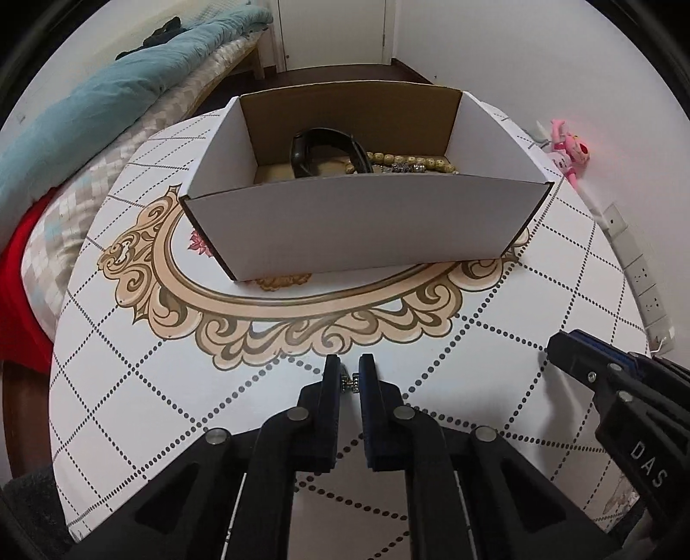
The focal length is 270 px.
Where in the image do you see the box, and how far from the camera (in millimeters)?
[367, 224], 118 millimeters

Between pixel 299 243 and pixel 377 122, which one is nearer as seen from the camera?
pixel 299 243

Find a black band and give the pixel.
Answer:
[305,149]

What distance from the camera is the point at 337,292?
0.15m

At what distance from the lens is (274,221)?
0.11 m

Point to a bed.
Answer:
(108, 108)

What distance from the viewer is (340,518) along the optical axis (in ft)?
0.30

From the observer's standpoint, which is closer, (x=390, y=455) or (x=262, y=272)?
(x=390, y=455)

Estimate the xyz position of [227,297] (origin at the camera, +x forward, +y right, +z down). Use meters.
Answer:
(0.145, -0.071, 0.003)

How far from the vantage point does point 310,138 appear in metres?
0.17

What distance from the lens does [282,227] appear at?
4.43 inches

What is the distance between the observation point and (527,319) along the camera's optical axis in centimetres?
13.7

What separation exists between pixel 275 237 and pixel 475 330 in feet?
0.38

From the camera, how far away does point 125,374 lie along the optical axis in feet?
0.39

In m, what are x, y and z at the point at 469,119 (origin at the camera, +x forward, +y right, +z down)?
(0.151, 0.091, -0.129)

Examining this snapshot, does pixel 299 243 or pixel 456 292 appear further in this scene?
pixel 456 292

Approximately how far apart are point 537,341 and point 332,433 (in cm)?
13.7

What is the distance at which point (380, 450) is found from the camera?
6.3cm

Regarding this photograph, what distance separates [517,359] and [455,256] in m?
0.07

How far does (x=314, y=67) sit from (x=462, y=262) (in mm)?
2214
